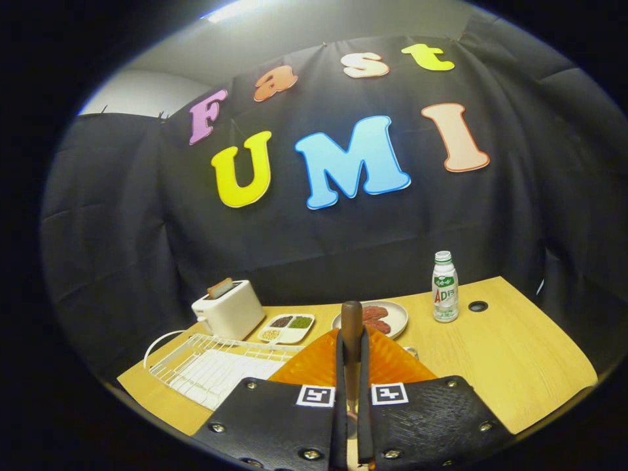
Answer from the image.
The distance from the camera to the white toaster located at (229, 309) is 0.549 meters.
The point at (375, 400) lies at roughly 0.053 meters from the camera.
Comparing the pale plate located at (388, 318) with the spoon located at (351, 317), the nearer to the camera is the spoon.
In the comparison between the point at (376, 133) and the white bottle located at (445, 288), the closer to the camera is the white bottle located at (445, 288).
The camera depth at the orange ribbed plate located at (310, 371) is 0.082 meters.
From the lens, the point at (310, 104) is about 0.637 meters away.
Along the camera's viewing axis, the point at (229, 354) is 0.448 meters out.
The distance between the lens and the point at (470, 224) is 0.524 meters.
